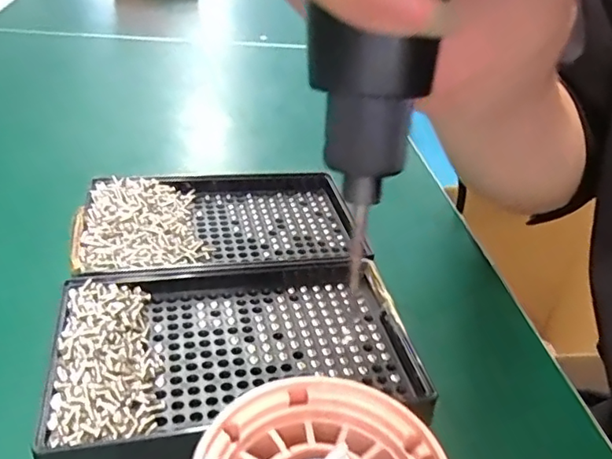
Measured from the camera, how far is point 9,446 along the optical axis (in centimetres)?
44.1

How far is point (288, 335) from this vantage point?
0.24 meters

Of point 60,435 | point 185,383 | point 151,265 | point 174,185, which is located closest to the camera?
point 60,435

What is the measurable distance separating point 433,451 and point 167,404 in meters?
0.10

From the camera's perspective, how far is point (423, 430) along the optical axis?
0.487 ft

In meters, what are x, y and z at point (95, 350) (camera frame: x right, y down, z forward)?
(-0.076, 0.044, 0.208)

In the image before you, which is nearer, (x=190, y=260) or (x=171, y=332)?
(x=171, y=332)

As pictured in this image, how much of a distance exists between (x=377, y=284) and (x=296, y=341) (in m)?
0.05

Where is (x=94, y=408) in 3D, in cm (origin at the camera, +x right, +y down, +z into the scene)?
(-7.0, 6.0, 19.0)

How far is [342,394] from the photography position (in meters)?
0.16

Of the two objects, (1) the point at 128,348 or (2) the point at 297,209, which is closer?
(1) the point at 128,348

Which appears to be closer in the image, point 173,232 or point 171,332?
point 171,332

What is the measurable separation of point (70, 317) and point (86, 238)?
0.05 m

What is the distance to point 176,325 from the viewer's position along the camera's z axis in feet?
0.78

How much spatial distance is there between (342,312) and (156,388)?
0.283 ft

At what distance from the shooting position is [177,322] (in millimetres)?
238

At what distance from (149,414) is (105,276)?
0.07 meters

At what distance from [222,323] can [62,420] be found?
7.4cm

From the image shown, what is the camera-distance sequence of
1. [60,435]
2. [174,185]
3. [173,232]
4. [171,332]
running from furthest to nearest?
1. [174,185]
2. [173,232]
3. [171,332]
4. [60,435]

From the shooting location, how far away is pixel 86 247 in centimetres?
25.7

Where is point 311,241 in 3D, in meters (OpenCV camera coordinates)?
(0.003, 0.007, 0.297)

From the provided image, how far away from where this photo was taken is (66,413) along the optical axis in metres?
0.19

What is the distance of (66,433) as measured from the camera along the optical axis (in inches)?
7.12
